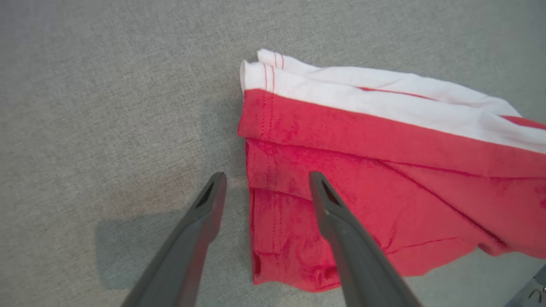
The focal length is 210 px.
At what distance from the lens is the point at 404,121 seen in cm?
15.8

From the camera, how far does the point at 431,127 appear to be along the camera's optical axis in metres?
0.163

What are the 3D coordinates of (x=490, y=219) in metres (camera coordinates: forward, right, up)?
(0.170, 0.186, -0.061)

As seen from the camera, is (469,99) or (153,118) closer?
(153,118)

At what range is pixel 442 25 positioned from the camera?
0.624 ft

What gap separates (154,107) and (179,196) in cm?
6.0

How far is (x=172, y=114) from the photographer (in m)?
0.135

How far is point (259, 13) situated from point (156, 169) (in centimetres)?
13.1

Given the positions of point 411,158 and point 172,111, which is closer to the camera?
point 172,111

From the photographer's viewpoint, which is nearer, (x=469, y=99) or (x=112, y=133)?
(x=112, y=133)

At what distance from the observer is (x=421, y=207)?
16.0 centimetres

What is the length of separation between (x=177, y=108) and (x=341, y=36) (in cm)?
13.5

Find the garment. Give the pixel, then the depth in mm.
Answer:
(383,170), 158 mm

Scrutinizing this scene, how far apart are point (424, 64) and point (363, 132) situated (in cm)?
9.8

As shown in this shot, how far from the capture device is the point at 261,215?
14.0 centimetres

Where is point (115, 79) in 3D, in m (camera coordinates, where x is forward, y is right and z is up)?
(0.130, -0.099, 0.043)

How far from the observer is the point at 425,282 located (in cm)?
17.2

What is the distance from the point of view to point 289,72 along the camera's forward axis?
0.464 feet
